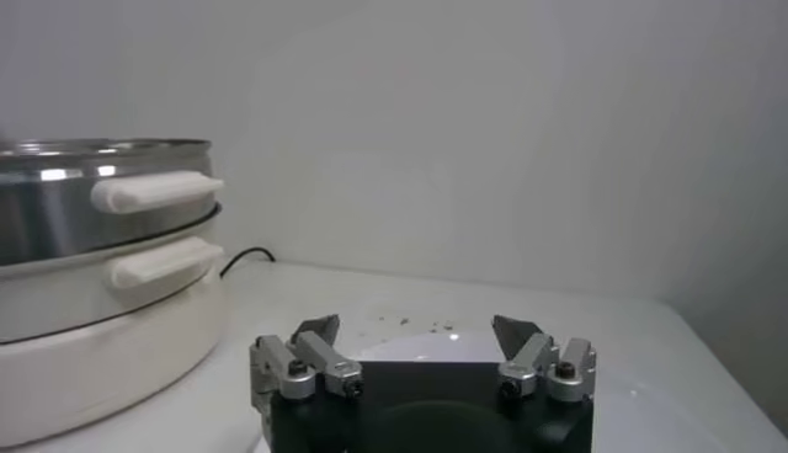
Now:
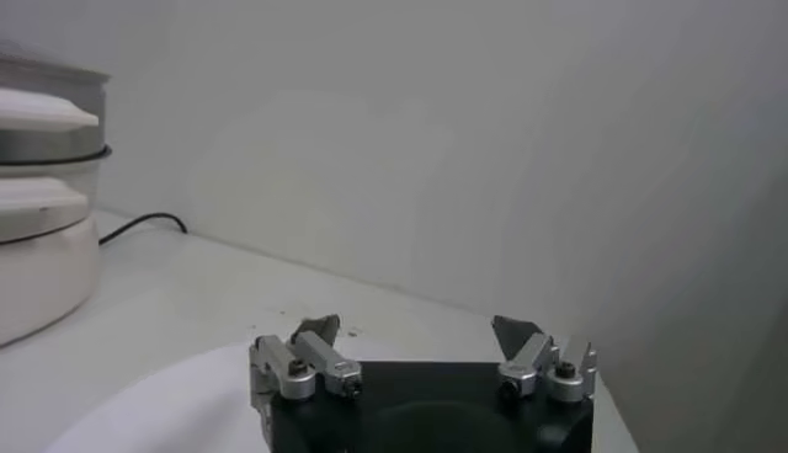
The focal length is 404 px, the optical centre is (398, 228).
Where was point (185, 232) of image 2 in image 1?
[273, 260]
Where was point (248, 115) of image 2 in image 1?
[313, 146]
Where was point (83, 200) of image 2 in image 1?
[221, 250]
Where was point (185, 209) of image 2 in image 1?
[274, 240]
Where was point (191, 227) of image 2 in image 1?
[278, 255]
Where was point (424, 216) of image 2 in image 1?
[491, 208]
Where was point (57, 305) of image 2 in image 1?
[208, 341]
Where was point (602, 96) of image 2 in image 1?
[650, 62]
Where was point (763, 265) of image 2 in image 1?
out of view
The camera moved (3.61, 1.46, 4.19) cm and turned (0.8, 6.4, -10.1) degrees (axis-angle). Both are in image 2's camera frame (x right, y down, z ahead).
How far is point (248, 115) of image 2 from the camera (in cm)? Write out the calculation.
In image 1: (313, 146)
Lens distortion: small
Without the rotation = (313, 146) rotated by (-0.8, -6.4, 10.1) degrees = (281, 132)
Parallax in x = 281 − 248 = 33 px
Pixels from centre = 281 − 398 = -117 px
Depth = (focal length × move right − pixels from centre × move ahead) / parallax = (404 × 3.61 − (-117) × 4.19) / 33 = (1458.44 − (-490.23)) / 33 = 1948.67 / 33 = 59.1 cm
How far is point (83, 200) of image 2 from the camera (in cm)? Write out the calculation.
In image 1: (221, 250)
Lens distortion: small
Without the rotation = (221, 250) rotated by (-0.8, -6.4, 10.1) degrees = (163, 220)
Parallax in x = 163 − 83 = 80 px
Pixels from centre = 163 − 398 = -235 px
Depth = (focal length × move right − pixels from centre × move ahead) / parallax = (404 × 3.61 − (-235) × 4.19) / 80 = (1458.44 − (-984.65)) / 80 = 2443.09 / 80 = 30.5 cm
